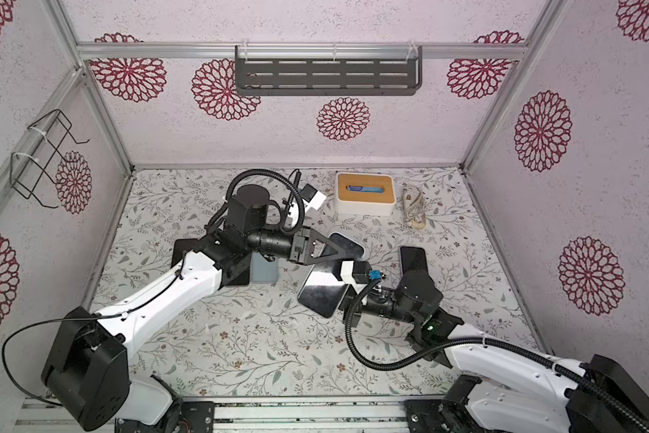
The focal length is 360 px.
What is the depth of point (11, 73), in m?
0.74
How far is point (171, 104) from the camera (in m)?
1.08
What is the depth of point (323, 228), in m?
1.08
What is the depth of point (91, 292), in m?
0.96
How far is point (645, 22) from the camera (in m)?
0.67
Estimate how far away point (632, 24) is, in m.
0.69
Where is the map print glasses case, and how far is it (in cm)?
(413, 201), 110.4 cm
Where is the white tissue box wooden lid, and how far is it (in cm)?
(356, 194), 110.4 cm
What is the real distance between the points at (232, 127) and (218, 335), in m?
0.63
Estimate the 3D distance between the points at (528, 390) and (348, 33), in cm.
83.6
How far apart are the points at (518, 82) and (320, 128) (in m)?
0.57
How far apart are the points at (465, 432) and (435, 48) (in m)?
0.88
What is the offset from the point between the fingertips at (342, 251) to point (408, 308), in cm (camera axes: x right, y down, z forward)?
10.6, 9.1, -4.8
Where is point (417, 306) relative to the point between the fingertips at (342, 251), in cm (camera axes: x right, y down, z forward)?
11.7, 8.5, -5.8
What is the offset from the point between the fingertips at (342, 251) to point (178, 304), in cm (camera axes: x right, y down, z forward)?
-26.0, 5.3, -15.2
